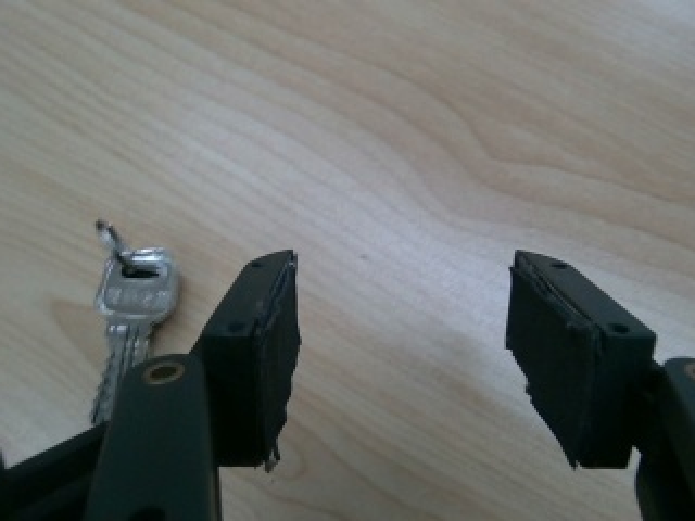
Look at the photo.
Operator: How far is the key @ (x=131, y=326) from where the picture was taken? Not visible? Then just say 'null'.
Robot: 14.8 centimetres
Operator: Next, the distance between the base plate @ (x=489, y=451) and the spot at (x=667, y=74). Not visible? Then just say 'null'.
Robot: null
